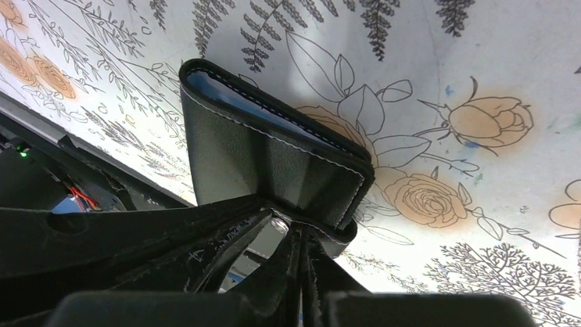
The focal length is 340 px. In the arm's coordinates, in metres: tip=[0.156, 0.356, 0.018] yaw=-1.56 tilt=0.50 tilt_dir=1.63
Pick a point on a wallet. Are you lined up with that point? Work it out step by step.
Wallet: at (264, 152)
Spot straight below the gripper: (317, 208)
Gap right in the picture ≈ -0.015 m
Gap up in the picture ≈ 0.043 m
Picture right, in the arm's axes = (cos(yaw), sin(yaw)) = (cos(-1.56), sin(-1.56)) = (0.011, -1.000)
Picture up, in the arm's axes = (-sin(yaw), cos(yaw)) = (1.000, 0.011)
Move = gap right × picture right + gap up × picture up = -0.015 × (0.011, -1.000) + 0.043 × (1.000, 0.011) = (0.043, 0.015) m
Target = tip + move = (0.156, 0.356) + (0.043, 0.015) = (0.199, 0.371) m
Distance to move = √(0.043² + 0.015²) = 0.046 m
Lined up (within 0.02 m)? 0.046 ≥ 0.02, so no
